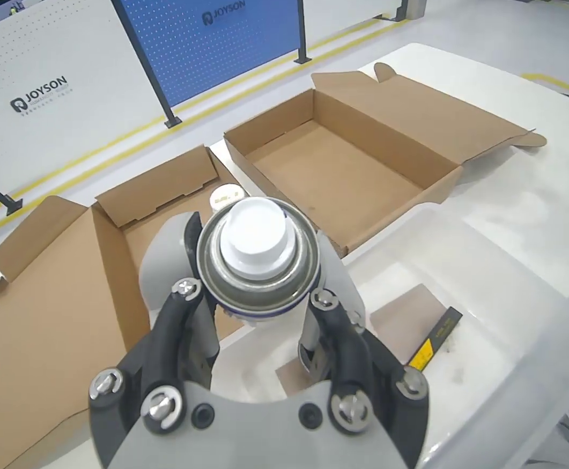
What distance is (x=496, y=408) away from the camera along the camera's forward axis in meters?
0.26

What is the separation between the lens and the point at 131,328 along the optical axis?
0.937 feet

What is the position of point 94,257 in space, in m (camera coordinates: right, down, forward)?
(-0.266, 0.032, 0.329)

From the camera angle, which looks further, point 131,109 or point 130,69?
point 131,109

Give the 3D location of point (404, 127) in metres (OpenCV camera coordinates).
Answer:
(0.190, -0.171, 0.423)

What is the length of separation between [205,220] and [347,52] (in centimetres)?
288.3

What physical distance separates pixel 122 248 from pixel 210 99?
2362 mm

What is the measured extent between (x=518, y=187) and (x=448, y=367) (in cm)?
31.9

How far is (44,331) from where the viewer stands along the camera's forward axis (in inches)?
11.87

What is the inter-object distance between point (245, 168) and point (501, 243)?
15.57 inches

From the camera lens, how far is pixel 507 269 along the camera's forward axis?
0.857 ft

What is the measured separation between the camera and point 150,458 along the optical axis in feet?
0.16

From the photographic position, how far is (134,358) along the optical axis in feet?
0.25

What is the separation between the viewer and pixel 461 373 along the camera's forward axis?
282 millimetres

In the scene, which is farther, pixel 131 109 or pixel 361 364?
pixel 131 109

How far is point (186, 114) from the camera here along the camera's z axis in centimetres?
222.0

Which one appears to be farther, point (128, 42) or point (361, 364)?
point (128, 42)
